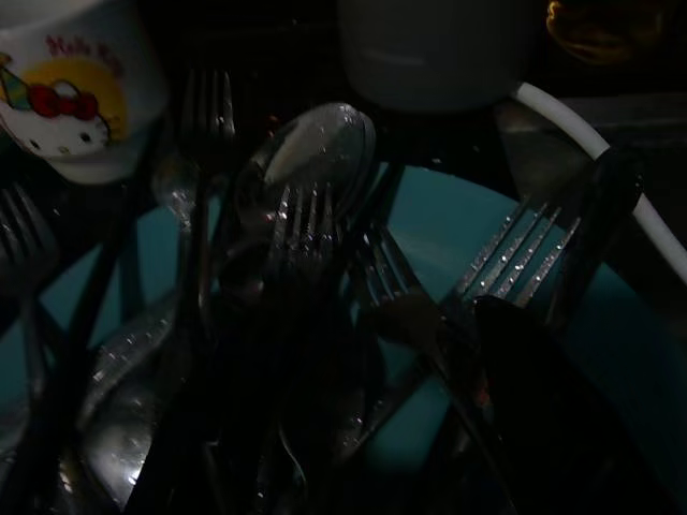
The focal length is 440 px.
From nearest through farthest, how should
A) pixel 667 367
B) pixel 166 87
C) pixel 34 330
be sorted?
pixel 667 367, pixel 34 330, pixel 166 87

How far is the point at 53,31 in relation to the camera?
175 mm

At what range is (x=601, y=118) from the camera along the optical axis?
248mm

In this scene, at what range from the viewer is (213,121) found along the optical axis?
210 mm

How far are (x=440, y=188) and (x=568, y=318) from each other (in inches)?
2.62

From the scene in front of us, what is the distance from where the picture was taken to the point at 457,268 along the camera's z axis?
15.5 centimetres

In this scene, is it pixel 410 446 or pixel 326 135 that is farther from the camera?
pixel 326 135

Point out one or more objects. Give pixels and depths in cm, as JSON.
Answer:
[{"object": "white ceramic mug", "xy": [74, 92], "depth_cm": 19.2}]

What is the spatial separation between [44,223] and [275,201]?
11.0 cm

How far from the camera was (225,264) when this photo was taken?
0.157m

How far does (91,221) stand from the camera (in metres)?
0.212

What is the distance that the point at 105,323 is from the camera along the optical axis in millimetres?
151

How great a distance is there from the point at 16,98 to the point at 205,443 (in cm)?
19.6

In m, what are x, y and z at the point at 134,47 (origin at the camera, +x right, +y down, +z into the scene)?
(-0.097, -0.096, 0.201)

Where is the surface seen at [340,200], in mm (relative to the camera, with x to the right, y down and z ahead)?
(-1, -21, 167)

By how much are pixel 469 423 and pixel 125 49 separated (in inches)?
8.20

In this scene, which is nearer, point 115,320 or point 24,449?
point 24,449

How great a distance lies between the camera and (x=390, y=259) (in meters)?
0.159
